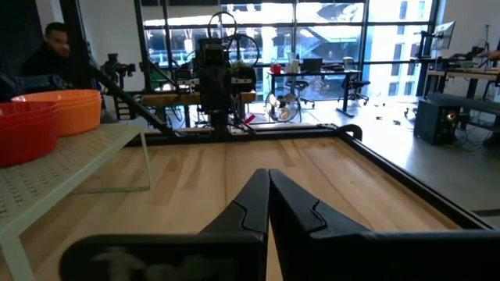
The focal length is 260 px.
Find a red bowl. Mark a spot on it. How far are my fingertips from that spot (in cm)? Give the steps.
Where the fingertips would meet: pixel (273, 182), depth ≈ 10.9 cm
Red bowl: pixel (28, 140), depth ≈ 29.1 cm
Forward = object depth - fingertip depth = 29.1 - 10.9 = 18.2 cm
Right of the fingertips ≈ -26.5 cm
Down from the fingertips ≈ -1.6 cm
Total distance = √(forward² + right² + down²) = √(18.2² + (-26.5)² + (-1.6)²) = 32.2 cm
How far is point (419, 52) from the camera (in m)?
3.764
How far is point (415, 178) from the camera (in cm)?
48.7
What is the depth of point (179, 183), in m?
0.527
